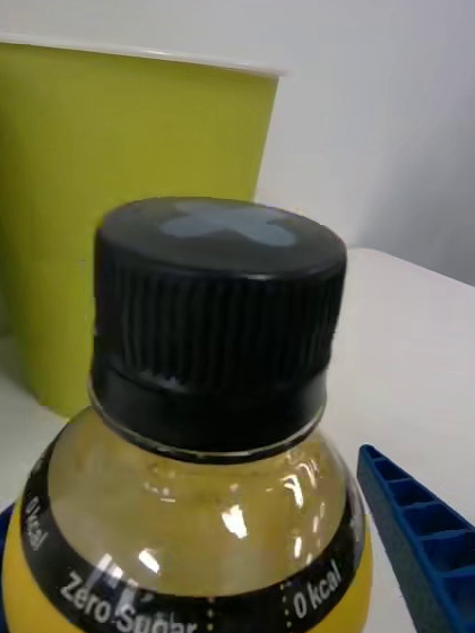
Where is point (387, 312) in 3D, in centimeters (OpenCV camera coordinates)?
(17.5, -0.4, 52.3)

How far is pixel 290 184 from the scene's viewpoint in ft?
1.864

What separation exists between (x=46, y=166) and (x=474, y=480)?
0.325m

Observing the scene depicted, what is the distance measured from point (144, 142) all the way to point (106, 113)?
0.81 inches

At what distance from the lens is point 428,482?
293 mm

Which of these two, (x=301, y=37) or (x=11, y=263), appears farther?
(x=301, y=37)

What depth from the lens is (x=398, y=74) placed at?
0.599 m

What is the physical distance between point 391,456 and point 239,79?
0.256 meters

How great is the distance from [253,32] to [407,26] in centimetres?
24.7

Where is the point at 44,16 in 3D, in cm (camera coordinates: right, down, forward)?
(-13.9, -21.7, 32.5)

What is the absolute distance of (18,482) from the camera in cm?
26.0

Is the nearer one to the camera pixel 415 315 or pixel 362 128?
pixel 415 315

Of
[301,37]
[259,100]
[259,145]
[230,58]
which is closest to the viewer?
[259,100]

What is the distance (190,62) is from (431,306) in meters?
0.447

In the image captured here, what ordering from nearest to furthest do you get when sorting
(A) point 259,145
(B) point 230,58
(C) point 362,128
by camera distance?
(A) point 259,145 → (B) point 230,58 → (C) point 362,128

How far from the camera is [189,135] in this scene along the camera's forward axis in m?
0.222

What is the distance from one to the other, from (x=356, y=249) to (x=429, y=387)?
0.373m

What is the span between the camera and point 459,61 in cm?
65.4

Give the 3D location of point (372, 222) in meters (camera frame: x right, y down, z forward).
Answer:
(0.214, -0.149, 0.716)

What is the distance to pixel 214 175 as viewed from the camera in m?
0.244

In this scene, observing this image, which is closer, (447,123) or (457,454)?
(457,454)

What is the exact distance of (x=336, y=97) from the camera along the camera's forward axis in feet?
1.818

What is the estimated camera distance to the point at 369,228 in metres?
0.718
